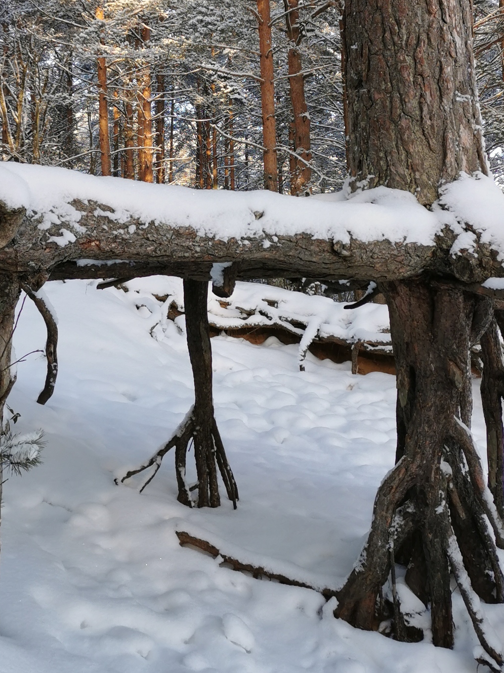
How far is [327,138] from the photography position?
17.5 m

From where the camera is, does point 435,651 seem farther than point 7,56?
No

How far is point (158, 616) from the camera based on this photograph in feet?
9.59

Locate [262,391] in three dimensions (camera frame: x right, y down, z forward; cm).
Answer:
(12, 51, 712)

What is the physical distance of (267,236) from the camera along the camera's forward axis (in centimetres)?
244

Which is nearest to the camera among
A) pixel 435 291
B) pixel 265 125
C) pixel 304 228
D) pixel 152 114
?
pixel 304 228

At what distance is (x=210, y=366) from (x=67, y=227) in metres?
1.87

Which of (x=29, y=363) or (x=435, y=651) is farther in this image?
(x=29, y=363)

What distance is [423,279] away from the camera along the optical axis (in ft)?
9.68

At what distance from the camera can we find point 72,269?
116 inches

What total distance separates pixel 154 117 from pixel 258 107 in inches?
172

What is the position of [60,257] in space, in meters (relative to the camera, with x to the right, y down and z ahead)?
(-0.62, -0.27, 2.26)

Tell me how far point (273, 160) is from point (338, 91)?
11.6 feet

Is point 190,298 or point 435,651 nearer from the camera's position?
point 435,651

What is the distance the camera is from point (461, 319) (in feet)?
9.76

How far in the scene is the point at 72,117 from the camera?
60.6ft

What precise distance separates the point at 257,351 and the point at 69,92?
12.6m

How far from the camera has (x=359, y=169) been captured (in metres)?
2.98

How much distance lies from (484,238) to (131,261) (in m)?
1.36

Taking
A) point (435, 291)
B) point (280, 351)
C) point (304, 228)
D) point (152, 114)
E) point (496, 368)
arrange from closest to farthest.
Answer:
point (304, 228), point (435, 291), point (496, 368), point (280, 351), point (152, 114)

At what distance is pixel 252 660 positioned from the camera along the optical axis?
279 centimetres

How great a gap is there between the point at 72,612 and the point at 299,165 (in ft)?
30.2

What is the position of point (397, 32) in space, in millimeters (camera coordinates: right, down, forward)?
(636, -1327, 2792)
